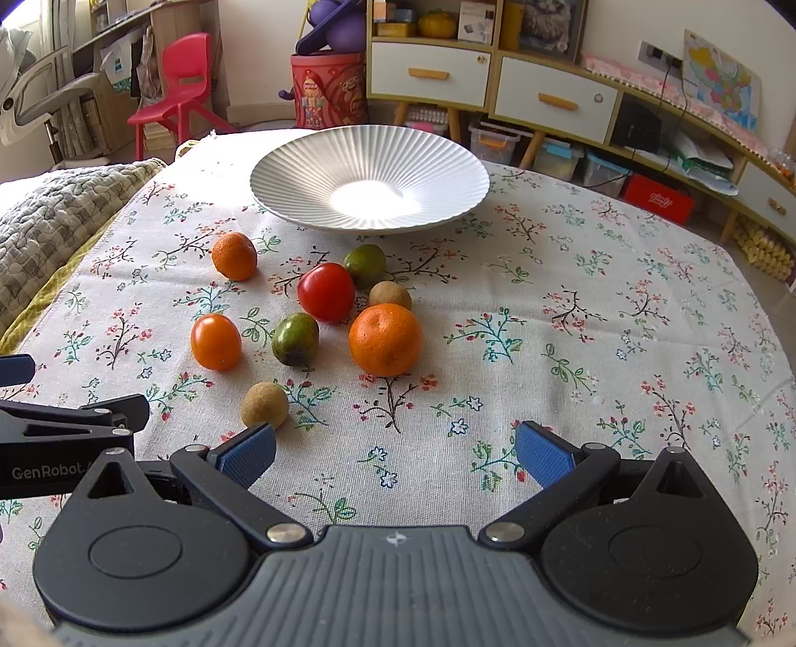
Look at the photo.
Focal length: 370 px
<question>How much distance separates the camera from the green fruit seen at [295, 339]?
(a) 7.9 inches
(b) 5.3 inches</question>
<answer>(a) 7.9 inches</answer>
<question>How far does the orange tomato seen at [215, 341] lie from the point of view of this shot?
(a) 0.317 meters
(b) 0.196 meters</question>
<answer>(b) 0.196 meters</answer>
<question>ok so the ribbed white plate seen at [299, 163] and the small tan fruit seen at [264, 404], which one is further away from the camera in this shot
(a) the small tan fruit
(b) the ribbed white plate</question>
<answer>(b) the ribbed white plate</answer>
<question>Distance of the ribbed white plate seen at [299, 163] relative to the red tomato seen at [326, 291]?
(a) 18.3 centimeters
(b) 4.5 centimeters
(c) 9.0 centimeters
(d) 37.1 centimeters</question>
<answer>(a) 18.3 centimeters</answer>
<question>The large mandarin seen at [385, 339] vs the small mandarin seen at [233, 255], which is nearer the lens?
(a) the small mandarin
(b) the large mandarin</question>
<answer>(b) the large mandarin</answer>
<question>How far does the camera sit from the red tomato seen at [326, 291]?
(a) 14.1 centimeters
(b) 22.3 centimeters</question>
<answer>(b) 22.3 centimeters</answer>
